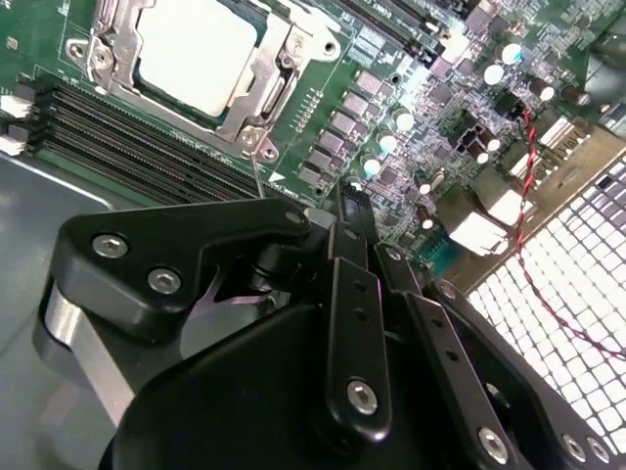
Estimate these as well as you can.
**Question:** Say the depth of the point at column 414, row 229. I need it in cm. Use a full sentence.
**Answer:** The range from the camera to the point at column 414, row 229 is 21.6 cm.

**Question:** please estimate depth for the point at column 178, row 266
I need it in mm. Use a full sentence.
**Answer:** The camera sees the point at column 178, row 266 at a depth of 78 mm.

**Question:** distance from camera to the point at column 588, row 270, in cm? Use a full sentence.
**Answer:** The point at column 588, row 270 is at a depth of 14.4 cm.

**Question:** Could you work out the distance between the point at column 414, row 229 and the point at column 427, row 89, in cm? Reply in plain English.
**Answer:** Straight-line distance, the point at column 414, row 229 to the point at column 427, row 89: 7.6 cm.

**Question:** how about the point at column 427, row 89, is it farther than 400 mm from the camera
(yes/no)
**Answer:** No.

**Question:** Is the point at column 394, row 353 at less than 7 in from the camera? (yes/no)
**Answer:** Yes.

